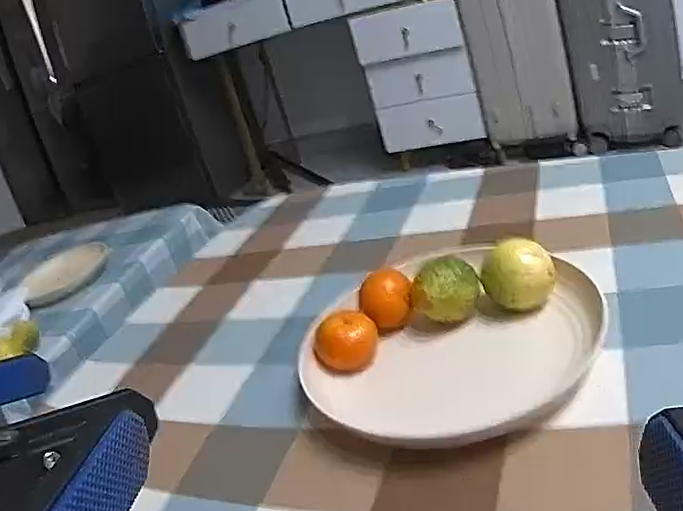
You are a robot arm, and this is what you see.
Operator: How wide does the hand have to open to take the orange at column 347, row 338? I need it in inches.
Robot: 1.6 in
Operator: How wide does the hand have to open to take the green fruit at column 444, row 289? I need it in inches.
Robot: 1.7 in
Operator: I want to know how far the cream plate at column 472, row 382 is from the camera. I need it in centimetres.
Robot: 35.6 cm
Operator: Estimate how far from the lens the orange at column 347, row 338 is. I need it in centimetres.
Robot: 38.3 cm
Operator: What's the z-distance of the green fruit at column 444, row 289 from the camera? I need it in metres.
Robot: 0.391 m
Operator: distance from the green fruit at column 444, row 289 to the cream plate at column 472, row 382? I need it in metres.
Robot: 0.066 m
